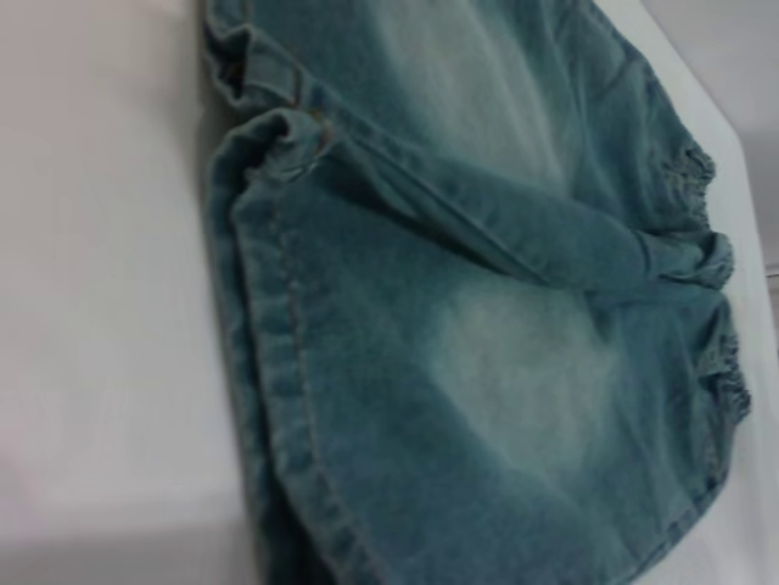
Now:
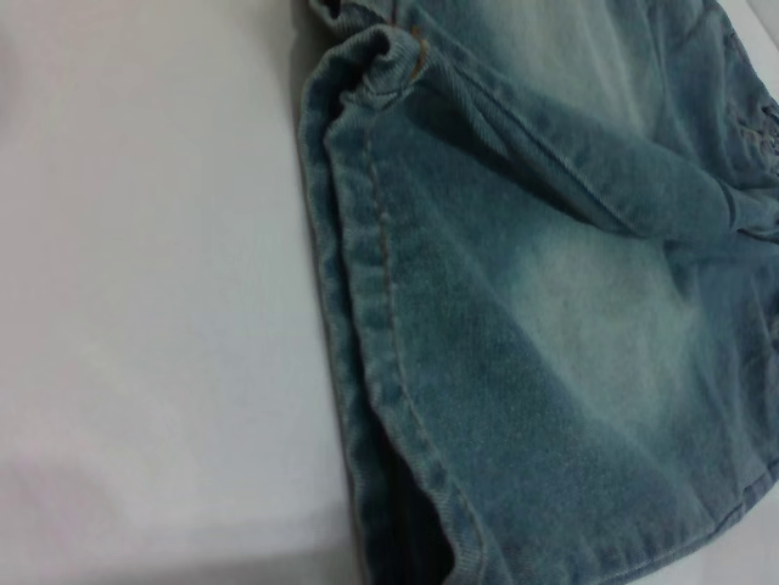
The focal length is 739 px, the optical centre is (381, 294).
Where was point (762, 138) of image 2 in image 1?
[686, 180]
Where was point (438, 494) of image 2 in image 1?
[340, 564]
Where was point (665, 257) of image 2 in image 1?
[585, 303]
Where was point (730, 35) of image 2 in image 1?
[653, 83]
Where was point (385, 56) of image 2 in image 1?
[286, 138]
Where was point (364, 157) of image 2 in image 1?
[272, 228]
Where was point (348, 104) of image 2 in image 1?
[253, 179]
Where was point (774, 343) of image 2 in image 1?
[700, 379]
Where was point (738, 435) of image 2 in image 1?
[662, 473]
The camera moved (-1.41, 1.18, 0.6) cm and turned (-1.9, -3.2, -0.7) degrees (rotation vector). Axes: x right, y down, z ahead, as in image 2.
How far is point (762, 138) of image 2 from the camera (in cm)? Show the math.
Match in image 1: (686, 180)
Lens distortion: small
Without the rotation = (686, 180) rotated by (1.9, 3.2, 0.7) degrees = (739, 156)
Disparity in x = 739 - 762 = -23 px
Pixels from centre = 739 - 381 = 358 px
Depth = (focal length * move right - pixels from centre * move ahead) / disparity = (739 * (-1.41) - 358 * 0.6) / (-23) = (-1041.99 - 214.8) / (-23) = -1256.79 / (-23) = 54.6 cm
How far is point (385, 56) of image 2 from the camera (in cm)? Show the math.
Match in image 1: (286, 138)
Lens distortion: small
Without the rotation = (286, 138) rotated by (1.9, 3.2, 0.7) degrees = (329, 112)
Disparity in x = 329 - 385 = -56 px
Pixels from centre = 329 - 381 = -52 px
Depth = (focal length * move right - pixels from centre * move ahead) / disparity = (739 * (-1.41) - (-52) * 0.6) / (-56) = (-1041.99 - (-31.2)) / (-56) = -1010.79 / (-56) = 18.0 cm
